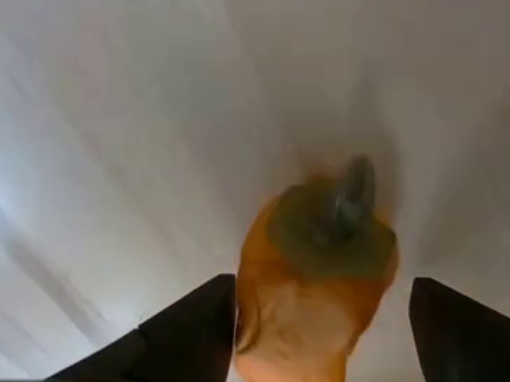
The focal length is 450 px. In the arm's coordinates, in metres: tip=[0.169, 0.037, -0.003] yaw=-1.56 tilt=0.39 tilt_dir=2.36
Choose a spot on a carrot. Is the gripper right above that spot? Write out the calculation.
Carrot: at (305, 300)
Going straight down, the gripper lands at: (325, 297)
Offset right in the picture: about -0.001 m
Offset up in the picture: about 0.015 m
Picture right, in the arm's axes = (cos(yaw), sin(yaw)) = (cos(-1.56), sin(-1.56)) = (0.011, -1.000)
Picture up, in the arm's axes = (-sin(yaw), cos(yaw)) = (1.000, 0.011)
Move = offset right * picture right + offset up * picture up = -0.001 * (0.011, -1.000) + 0.015 * (1.000, 0.011) = (0.015, 0.001) m
Target = tip + move = (0.169, 0.037) + (0.015, 0.001) = (0.184, 0.038) m
Distance to move = sqrt(0.015^2 + 0.001^2) = 0.015 m
Lined up (within 0.02 m)? 0.015 < 0.02, so yes
